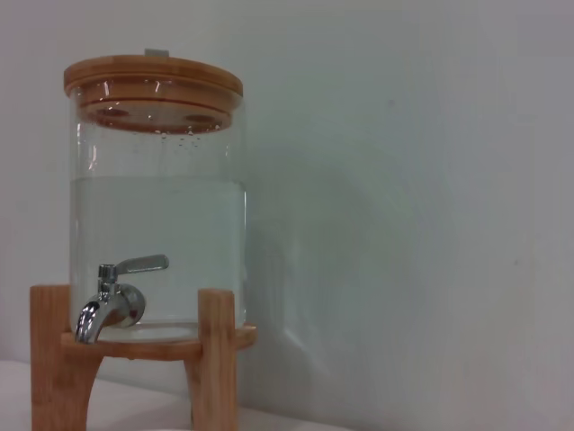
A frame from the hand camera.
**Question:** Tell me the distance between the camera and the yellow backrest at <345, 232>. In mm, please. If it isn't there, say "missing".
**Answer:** missing

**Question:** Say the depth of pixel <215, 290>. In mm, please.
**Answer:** 421 millimetres

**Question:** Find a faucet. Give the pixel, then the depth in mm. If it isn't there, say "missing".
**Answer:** <110, 299>, 396 millimetres

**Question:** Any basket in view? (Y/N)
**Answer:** N

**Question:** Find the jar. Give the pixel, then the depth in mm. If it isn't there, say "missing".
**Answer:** <156, 233>, 425 millimetres

